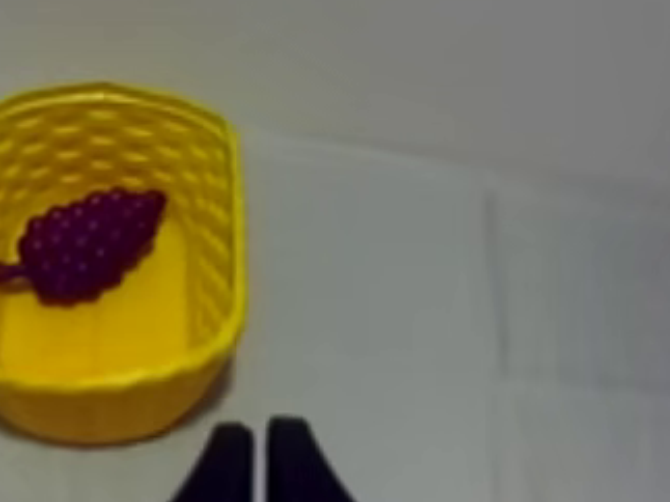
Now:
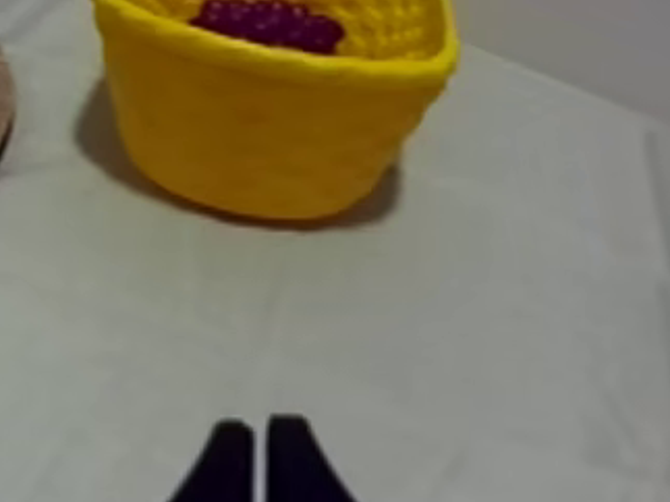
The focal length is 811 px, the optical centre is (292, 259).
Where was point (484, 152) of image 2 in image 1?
[311, 290]
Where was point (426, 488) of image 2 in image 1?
out of view
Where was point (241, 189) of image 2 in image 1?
[89, 434]
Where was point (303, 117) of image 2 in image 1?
[120, 402]
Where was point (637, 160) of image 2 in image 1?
[470, 242]
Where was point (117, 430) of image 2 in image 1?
out of view
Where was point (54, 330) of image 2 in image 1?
out of view
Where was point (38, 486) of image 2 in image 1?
out of view
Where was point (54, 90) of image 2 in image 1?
out of view
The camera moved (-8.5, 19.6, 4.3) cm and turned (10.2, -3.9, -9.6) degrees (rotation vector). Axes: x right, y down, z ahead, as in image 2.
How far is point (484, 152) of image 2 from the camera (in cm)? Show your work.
In image 1: (311, 290)
Lens distortion: small
With the camera's turn undone = (311, 290) rotated by (-10.2, 3.9, 9.6) degrees = (349, 444)
Disparity in y = 444 − 152 = 292 px
Pixels from centre = 444 − 259 = 185 px
Depth = (focal length × move down − pixels from centre × move ahead) ÷ disparity = (811 × 19.6 − 185 × 4.3) ÷ 292 = (15895.6 − 795.5) ÷ 292 = 15100.1 ÷ 292 = 51.7 cm
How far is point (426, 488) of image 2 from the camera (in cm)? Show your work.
In image 1: out of view, so can't triangulate
Estimated depth ≈ 31.8 cm
